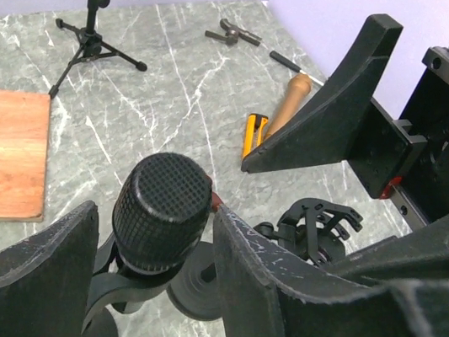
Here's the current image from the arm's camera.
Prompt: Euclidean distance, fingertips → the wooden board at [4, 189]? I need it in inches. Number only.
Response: 16.1

